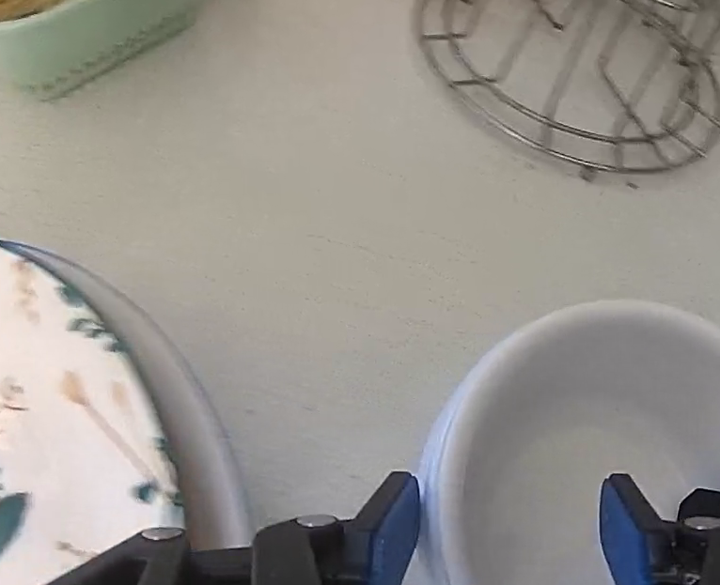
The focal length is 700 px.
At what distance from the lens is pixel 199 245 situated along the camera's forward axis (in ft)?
0.846

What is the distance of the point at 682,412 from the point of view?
0.192 metres

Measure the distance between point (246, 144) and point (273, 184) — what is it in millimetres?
24

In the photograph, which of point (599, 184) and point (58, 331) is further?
point (599, 184)

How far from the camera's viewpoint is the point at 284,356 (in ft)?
0.784

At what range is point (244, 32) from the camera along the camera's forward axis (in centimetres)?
32.1

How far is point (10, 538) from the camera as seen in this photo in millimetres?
170

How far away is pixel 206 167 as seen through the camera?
27.6cm

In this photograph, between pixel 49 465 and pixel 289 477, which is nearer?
pixel 49 465

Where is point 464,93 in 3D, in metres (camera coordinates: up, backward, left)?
(0.092, -0.314, -0.046)

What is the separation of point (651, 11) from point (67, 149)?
0.316 m

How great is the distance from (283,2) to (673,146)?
0.209 m

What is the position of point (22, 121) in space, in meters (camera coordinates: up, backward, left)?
(0.075, -0.279, 0.152)

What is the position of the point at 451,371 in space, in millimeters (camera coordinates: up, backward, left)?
(-27, -244, -32)

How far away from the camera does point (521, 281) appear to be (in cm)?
26.7

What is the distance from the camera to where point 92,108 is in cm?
28.6

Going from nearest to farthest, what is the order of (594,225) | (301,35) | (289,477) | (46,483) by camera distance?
(46,483) → (289,477) → (594,225) → (301,35)

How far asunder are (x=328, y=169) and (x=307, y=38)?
0.275ft

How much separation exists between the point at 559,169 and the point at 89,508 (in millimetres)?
233

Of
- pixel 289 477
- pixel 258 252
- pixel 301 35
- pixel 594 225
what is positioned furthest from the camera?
pixel 301 35

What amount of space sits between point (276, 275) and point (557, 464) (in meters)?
0.119

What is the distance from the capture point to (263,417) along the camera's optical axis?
0.227 m

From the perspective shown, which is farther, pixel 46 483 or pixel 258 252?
pixel 258 252
